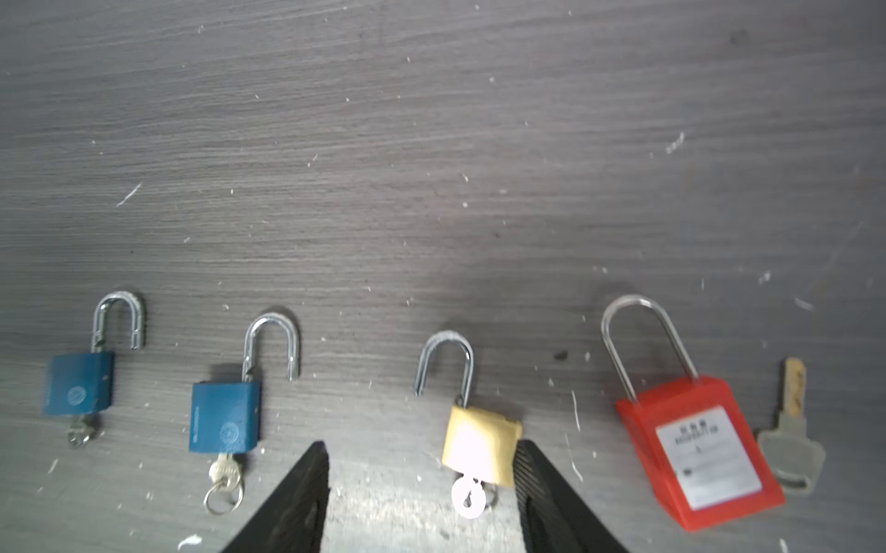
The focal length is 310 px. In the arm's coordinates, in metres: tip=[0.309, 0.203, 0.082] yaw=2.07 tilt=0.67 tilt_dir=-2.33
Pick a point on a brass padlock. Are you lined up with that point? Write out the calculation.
Brass padlock: at (479, 445)
Spot straight below the gripper: (450, 408)
Gap right in the picture ≈ 0.015 m
Gap up in the picture ≈ -0.015 m
Picture right, in the arm's axes = (cos(yaw), sin(yaw)) = (cos(2.07), sin(2.07)) = (-0.479, 0.878)
Picture up, in the arm's axes = (-sin(yaw), cos(yaw)) = (-0.878, -0.479)
Move = gap right × picture right + gap up × picture up = 0.015 × (-0.479, 0.878) + (-0.015) × (-0.878, -0.479) = (0.006, 0.020) m
New position = tip + move = (0.309, 0.203) + (0.006, 0.020) = (0.315, 0.223) m
Length of the move = √(0.006² + 0.020²) = 0.021 m
Lined up (within 0.02 m)? 0.021 ≥ 0.02, so no
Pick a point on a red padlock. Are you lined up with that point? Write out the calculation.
Red padlock: at (695, 450)
Spot straight below the gripper: (450, 408)
Gap right in the picture ≈ 0.101 m
Gap up in the picture ≈ -0.009 m
Picture right, in the arm's axes = (cos(yaw), sin(yaw)) = (cos(2.07), sin(2.07)) = (-0.479, 0.878)
Picture up, in the arm's axes = (-sin(yaw), cos(yaw)) = (-0.878, -0.479)
Move = gap right × picture right + gap up × picture up = 0.101 × (-0.479, 0.878) + (-0.009) × (-0.878, -0.479) = (-0.040, 0.093) m
New position = tip + move = (0.309, 0.203) + (-0.040, 0.093) = (0.269, 0.296) m
Length of the move = √((-0.040)² + 0.093²) = 0.101 m
Lined up (within 0.02 m)? 0.101 ≥ 0.02, so no
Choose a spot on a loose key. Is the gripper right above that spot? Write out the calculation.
Loose key: at (790, 445)
Spot straight below the gripper: (450, 408)
Gap right in the picture ≈ 0.148 m
Gap up in the picture ≈ -0.011 m
Picture right, in the arm's axes = (cos(yaw), sin(yaw)) = (cos(2.07), sin(2.07)) = (-0.479, 0.878)
Picture up, in the arm's axes = (-sin(yaw), cos(yaw)) = (-0.878, -0.479)
Move = gap right × picture right + gap up × picture up = 0.148 × (-0.479, 0.878) + (-0.011) × (-0.878, -0.479) = (-0.061, 0.135) m
New position = tip + move = (0.309, 0.203) + (-0.061, 0.135) = (0.248, 0.338) m
Length of the move = √((-0.061)² + 0.135²) = 0.148 m
Lined up (within 0.02 m)? 0.148 ≥ 0.02, so no
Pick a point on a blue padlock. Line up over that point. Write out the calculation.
Blue padlock: at (79, 383)
Spot straight below the gripper: (450, 408)
Gap right in the picture ≈ -0.228 m
Gap up in the picture ≈ 0.007 m
Picture right, in the arm's axes = (cos(yaw), sin(yaw)) = (cos(2.07), sin(2.07)) = (-0.479, 0.878)
Picture up, in the arm's axes = (-sin(yaw), cos(yaw)) = (-0.878, -0.479)
Move = gap right × picture right + gap up × picture up = -0.228 × (-0.479, 0.878) + 0.007 × (-0.878, -0.479) = (0.103, -0.204) m
New position = tip + move = (0.309, 0.203) + (0.103, -0.204) = (0.412, -0.001) m
Length of the move = √(0.103² + (-0.204)²) = 0.229 m
Lined up already (within 0.02 m)? 0.229 ≥ 0.02, so no
